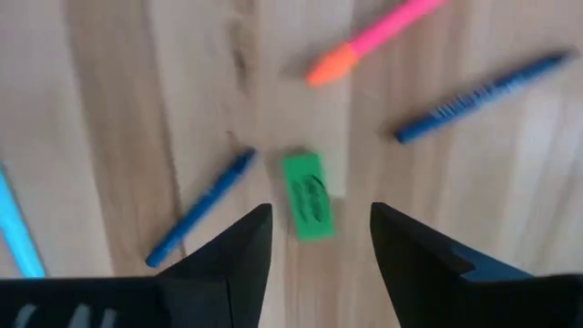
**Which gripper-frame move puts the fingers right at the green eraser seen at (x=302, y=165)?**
0.7 centimetres left; 0.2 centimetres up; 4.6 centimetres forward

